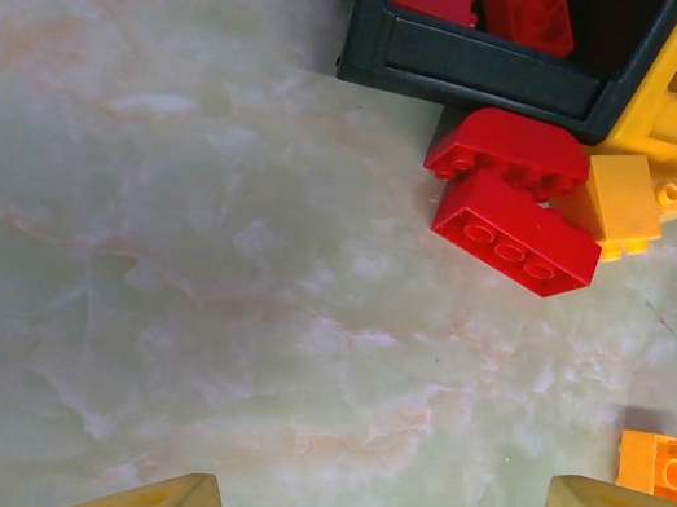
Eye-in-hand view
Setting something down next to the yellow-orange lego at [663, 466] but not between the yellow-orange lego at [663, 466] and the small red lego at [487, 216], which side of the yellow-orange lego at [663, 466] should it go, left or right?
Answer:
right
Reading the scene left to right like a line of text, which comes first, the small red lego at [487, 216] or the yellow-orange lego at [663, 466]?
Answer:
the small red lego
